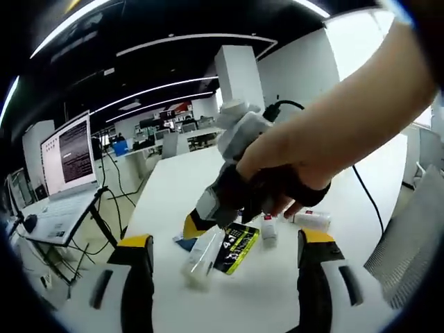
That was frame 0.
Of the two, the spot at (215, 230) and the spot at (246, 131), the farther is the spot at (215, 230).
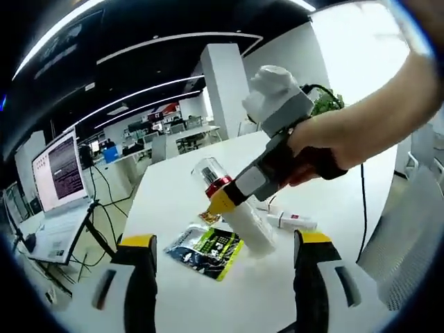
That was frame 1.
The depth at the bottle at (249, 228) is 199 millimeters.
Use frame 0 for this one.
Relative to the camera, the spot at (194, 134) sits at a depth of 2731 millimeters.
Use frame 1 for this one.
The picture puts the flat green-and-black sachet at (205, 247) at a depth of 281 millimeters.
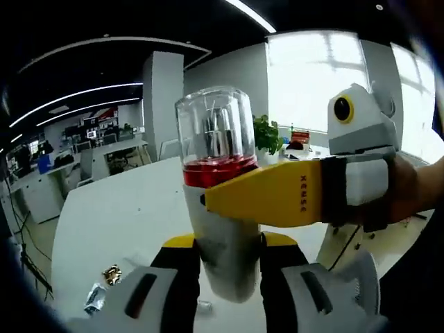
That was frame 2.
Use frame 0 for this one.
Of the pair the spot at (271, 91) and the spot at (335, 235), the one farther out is the spot at (271, 91).
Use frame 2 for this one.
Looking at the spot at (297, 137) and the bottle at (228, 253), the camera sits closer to the bottle at (228, 253).
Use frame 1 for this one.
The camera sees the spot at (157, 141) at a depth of 2057 millimeters.
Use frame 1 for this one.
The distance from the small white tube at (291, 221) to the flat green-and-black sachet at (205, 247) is 192 millimeters.
